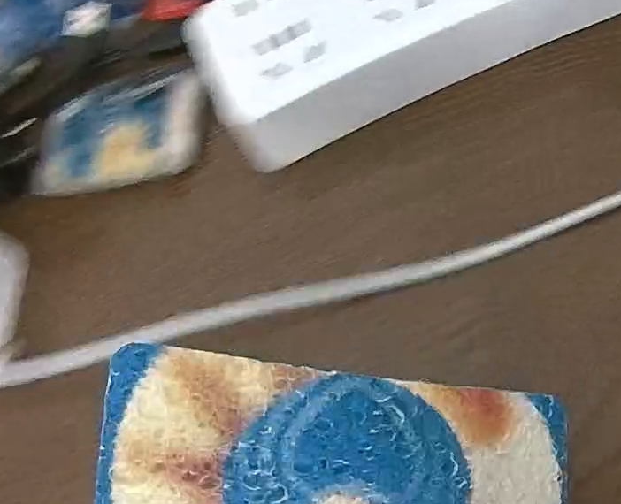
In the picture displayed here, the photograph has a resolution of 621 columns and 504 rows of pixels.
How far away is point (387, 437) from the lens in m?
0.118

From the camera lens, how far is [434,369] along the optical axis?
0.187 m

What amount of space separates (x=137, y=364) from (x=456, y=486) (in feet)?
0.210

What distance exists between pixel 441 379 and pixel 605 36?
0.466 ft

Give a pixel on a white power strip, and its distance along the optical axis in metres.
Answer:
[466, 5], 0.204 metres

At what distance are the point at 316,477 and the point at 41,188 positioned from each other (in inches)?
7.91

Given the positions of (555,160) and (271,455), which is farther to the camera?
(555,160)

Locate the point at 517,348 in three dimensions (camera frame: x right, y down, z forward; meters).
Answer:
(0.060, 0.027, 0.182)

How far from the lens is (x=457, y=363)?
186mm

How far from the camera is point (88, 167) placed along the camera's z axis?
0.247 meters

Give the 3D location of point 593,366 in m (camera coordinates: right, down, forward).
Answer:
(0.080, 0.031, 0.173)

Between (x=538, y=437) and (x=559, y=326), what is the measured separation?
62mm

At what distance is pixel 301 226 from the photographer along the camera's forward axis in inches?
8.66

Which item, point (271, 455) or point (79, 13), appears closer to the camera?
point (271, 455)

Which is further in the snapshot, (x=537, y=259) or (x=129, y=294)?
(x=129, y=294)

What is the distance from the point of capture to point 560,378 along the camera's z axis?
0.175 m

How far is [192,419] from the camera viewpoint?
11.2 cm

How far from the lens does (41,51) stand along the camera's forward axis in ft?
0.898
